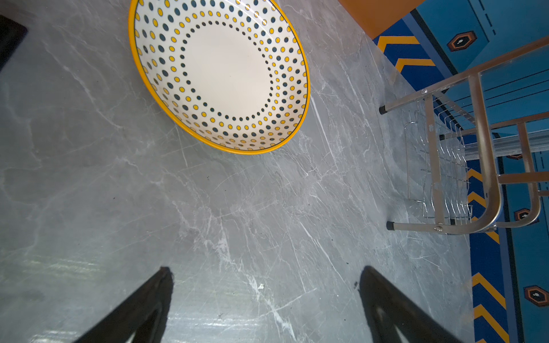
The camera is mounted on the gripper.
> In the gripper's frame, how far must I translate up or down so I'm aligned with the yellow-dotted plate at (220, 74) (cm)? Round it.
up 8 cm
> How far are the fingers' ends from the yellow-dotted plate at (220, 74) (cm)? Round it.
21 cm
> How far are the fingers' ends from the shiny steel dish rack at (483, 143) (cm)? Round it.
36 cm
